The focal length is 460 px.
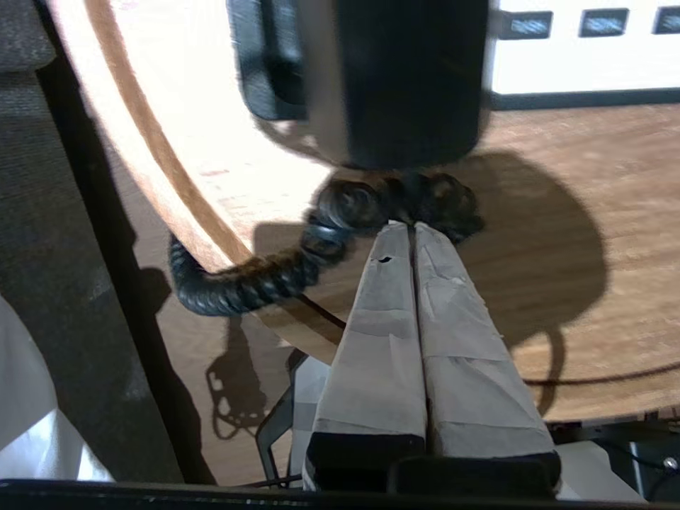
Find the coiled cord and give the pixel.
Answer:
(309, 262)

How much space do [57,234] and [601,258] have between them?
631mm

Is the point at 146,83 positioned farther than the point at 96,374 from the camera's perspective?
No

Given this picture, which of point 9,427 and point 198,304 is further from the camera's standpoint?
point 9,427

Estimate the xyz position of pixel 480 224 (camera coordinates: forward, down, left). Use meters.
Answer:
(0.154, -0.011, -0.049)

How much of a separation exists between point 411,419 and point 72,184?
70.2cm

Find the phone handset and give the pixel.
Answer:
(408, 77)

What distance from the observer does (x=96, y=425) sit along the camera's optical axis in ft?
2.02

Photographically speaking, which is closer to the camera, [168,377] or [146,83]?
[146,83]

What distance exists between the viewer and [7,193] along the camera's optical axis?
20.81 inches

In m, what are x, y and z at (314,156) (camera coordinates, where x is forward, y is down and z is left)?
(0.175, -0.038, 0.009)

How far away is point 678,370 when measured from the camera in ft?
0.68

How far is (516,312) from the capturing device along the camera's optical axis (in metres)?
0.20

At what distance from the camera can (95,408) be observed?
622 millimetres

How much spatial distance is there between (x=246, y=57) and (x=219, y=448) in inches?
38.59

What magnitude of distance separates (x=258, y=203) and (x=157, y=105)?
5.0 cm

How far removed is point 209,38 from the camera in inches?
6.31

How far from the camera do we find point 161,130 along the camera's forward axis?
0.17 metres

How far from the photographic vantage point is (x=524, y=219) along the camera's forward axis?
0.605ft
